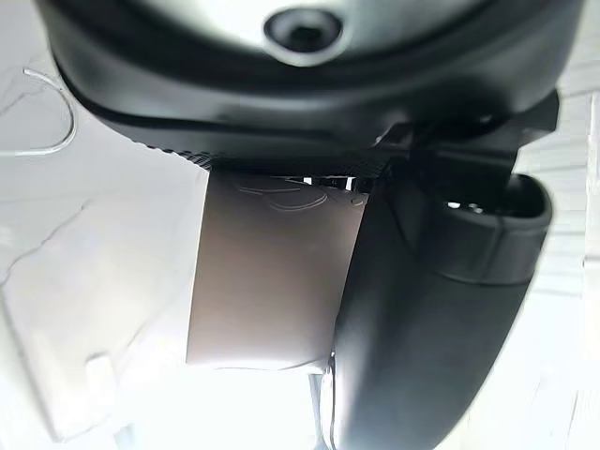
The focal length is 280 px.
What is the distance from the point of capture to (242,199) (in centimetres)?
9.8

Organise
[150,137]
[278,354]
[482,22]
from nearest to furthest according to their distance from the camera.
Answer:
[482,22], [150,137], [278,354]

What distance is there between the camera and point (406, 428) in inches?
2.87

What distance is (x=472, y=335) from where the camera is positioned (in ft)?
0.199

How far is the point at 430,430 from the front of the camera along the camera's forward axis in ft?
0.237

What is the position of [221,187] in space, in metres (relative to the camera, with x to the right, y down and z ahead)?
(-0.031, -0.017, 0.097)

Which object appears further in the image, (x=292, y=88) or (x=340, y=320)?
(x=340, y=320)

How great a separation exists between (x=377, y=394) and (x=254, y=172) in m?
0.075

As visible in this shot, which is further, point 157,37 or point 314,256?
point 314,256

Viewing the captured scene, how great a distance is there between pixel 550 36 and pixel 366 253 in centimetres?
5.1

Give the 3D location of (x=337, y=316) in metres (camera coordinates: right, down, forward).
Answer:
(0.008, 0.025, 0.091)

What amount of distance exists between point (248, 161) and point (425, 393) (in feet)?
0.247

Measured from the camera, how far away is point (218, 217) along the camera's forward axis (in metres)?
0.095

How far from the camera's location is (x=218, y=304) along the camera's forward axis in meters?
0.090

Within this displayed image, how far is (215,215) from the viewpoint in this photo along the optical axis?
3.75 inches

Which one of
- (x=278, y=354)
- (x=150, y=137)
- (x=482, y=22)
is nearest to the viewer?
(x=482, y=22)

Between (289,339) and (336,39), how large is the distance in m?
0.080

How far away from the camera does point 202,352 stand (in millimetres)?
89

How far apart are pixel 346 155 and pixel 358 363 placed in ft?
0.175

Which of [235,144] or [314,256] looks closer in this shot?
[235,144]

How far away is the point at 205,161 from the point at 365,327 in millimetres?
67

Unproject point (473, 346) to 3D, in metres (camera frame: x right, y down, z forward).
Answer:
(0.035, 0.024, 0.062)

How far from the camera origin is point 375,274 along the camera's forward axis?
0.220ft
